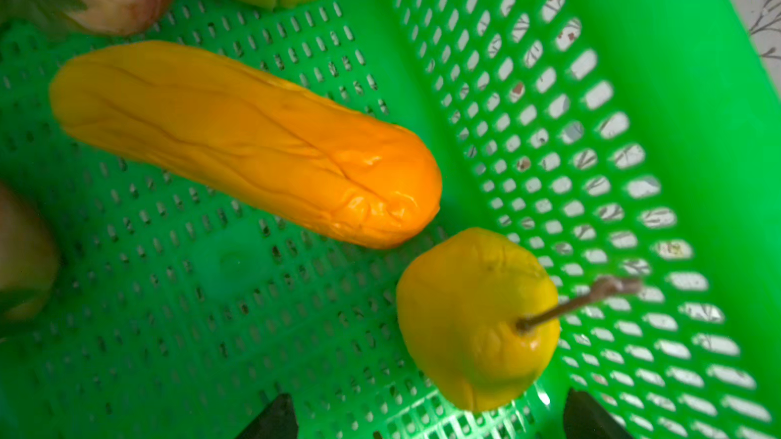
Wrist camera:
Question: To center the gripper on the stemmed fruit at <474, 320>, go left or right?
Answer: Right.

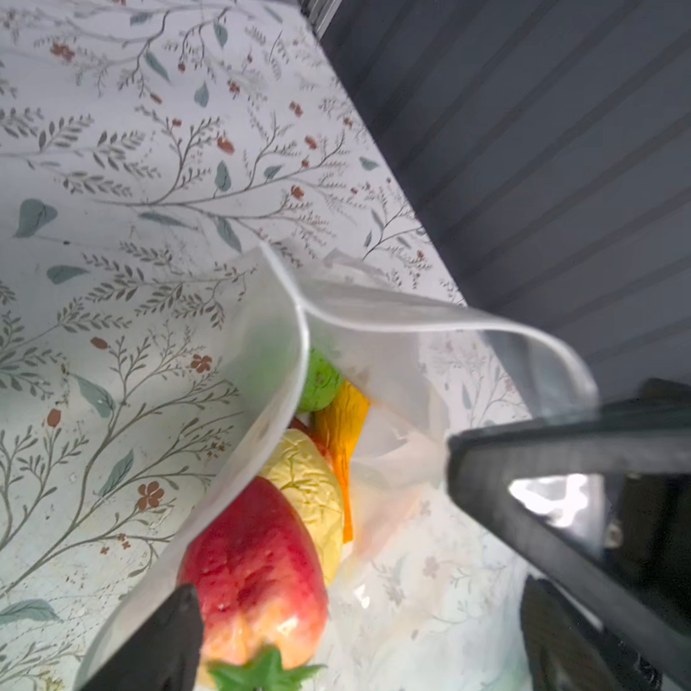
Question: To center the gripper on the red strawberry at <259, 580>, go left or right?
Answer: Left.

